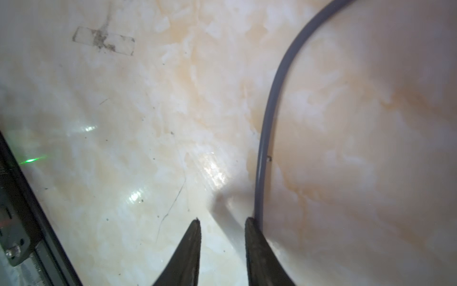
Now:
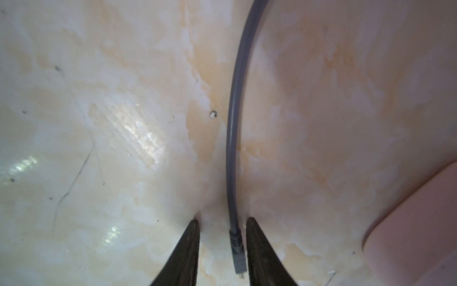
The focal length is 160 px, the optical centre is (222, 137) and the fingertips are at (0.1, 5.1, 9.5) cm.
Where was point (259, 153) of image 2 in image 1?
[318, 197]
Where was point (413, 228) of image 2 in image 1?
out of view
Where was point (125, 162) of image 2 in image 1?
[202, 195]
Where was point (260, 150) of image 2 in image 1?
[318, 194]
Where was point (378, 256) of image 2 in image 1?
out of view
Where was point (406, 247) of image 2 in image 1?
out of view
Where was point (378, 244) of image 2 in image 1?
out of view
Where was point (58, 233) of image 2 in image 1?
[158, 244]
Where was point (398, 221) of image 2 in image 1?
out of view
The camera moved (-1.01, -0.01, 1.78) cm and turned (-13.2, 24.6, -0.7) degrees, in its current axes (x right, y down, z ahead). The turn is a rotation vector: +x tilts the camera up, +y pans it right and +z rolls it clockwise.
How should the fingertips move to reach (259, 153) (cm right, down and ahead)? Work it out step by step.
Match in image 1: (318, 197)
Lens distortion: small
Corrected for the turn = (318, 197) rotated by (13.2, -24.6, 0.7) degrees = (237, 153)
Parallax in x = 237 - 259 = -22 px
Pixels from centre = 237 - 222 = 15 px
Depth = (focal length * move right - pixels from centre * move ahead) / parallax = (160 * (-1.01) - 15 * 1.78) / (-22) = (-161.6 - 26.7) / (-22) = -188.3 / (-22) = 8.6 cm
Right of the camera = (x - centre x) * depth / focal length = (259 - 222) * 8.6 / 160 = 2.0 cm
Down from the camera = (y - centre y) * depth / focal length = (153 - 137) * 8.6 / 160 = 0.9 cm
From the fingertips = (right, down, depth) - fingertips = (2.0, 0.9, 8.6) - (0.1, 5.1, 9.5) = (1.9, -4.2, -0.9) cm
Would the fingertips close on that exact spot? no
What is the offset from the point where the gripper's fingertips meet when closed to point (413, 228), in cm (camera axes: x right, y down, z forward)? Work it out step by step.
Match in image 1: out of view, so can't triangulate
Depth ≈ 9.2 cm
Right of the camera ≈ 10.9 cm
Down from the camera ≈ 4.9 cm
From the fingertips = (right, down, depth) - fingertips = (10.9, 4.9, 9.2) - (0.1, 5.1, 9.5) = (10.8, -0.2, -0.3) cm
Would the fingertips close on that exact spot? no
